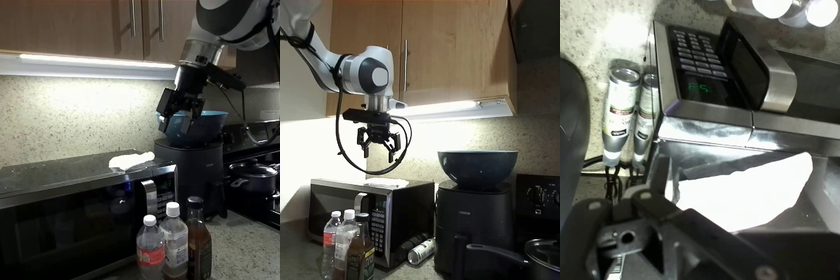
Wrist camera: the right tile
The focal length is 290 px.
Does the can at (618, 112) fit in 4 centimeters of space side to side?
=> no
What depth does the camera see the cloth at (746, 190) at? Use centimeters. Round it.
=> Close to 33 centimeters.
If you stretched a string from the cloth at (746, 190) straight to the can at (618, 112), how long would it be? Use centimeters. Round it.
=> It's about 29 centimeters.
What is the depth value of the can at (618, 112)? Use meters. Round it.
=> Approximately 0.51 meters.
